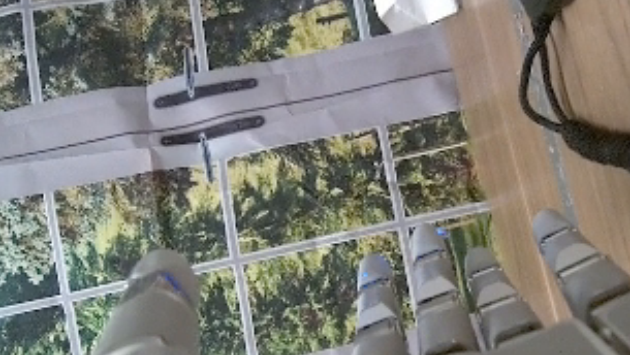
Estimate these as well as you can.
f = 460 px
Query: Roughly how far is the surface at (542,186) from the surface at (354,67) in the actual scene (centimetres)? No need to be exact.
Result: 31 centimetres
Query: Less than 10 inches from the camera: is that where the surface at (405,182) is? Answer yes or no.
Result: No
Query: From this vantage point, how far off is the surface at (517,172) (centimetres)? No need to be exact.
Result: 38 centimetres
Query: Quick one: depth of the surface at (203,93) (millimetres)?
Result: 595 millimetres
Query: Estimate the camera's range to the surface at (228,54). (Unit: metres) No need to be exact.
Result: 0.61 metres
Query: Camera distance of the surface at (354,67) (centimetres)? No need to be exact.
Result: 58 centimetres
